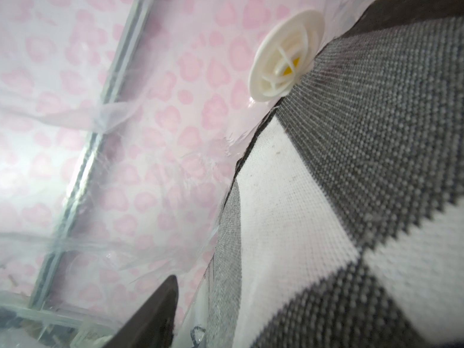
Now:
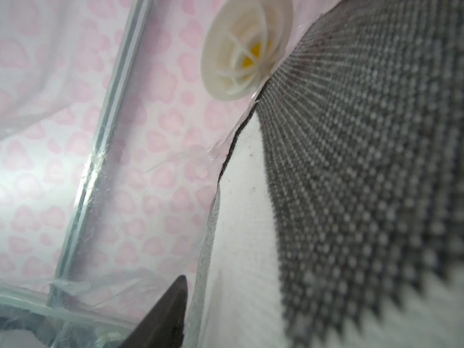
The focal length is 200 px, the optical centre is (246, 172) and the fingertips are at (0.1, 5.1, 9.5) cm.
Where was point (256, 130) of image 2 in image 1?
[280, 132]
